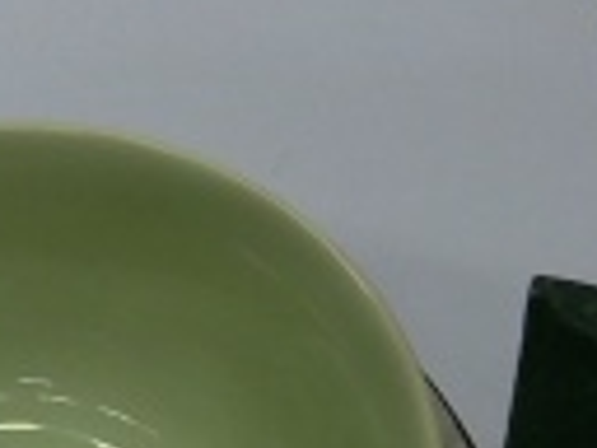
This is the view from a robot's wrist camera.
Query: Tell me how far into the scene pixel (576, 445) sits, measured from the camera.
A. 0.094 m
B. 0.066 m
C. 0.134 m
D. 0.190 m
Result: A. 0.094 m
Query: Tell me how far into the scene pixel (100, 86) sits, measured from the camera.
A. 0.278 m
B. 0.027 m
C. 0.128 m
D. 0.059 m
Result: A. 0.278 m
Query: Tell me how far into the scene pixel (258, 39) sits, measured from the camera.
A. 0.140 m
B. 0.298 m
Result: B. 0.298 m
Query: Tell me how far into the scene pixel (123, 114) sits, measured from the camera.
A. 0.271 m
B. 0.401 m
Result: A. 0.271 m
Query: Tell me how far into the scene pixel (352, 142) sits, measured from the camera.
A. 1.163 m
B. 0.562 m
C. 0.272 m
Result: C. 0.272 m
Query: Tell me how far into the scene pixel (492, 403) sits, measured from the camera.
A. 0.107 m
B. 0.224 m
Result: B. 0.224 m
